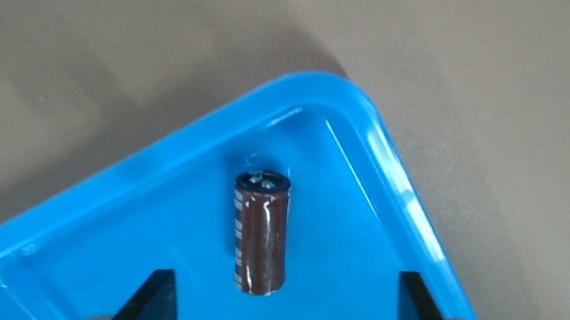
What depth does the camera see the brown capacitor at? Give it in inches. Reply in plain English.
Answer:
Somewhere near 8.3 inches.
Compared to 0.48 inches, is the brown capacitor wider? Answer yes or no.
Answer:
Yes.
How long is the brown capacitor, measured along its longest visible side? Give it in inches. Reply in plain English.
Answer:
That's around 2.6 inches.
